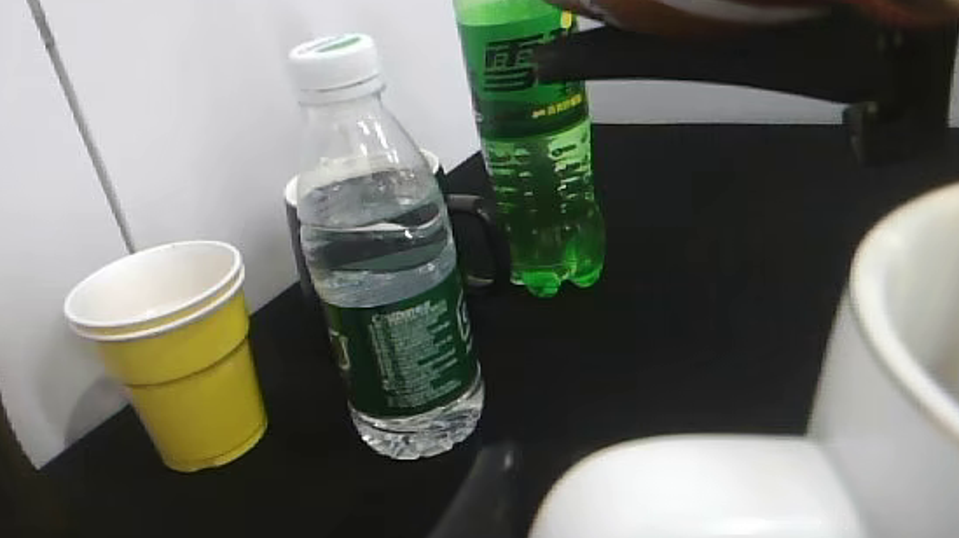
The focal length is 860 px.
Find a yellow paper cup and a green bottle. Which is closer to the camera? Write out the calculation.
Yellow paper cup: at (166, 348), depth ~ 35.1 cm
Green bottle: at (535, 119), depth ~ 44.3 cm
Comparison: 35.1 < 44.3
Closer to the camera: yellow paper cup
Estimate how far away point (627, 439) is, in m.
0.36
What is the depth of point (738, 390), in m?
0.38
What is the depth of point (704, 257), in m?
0.50
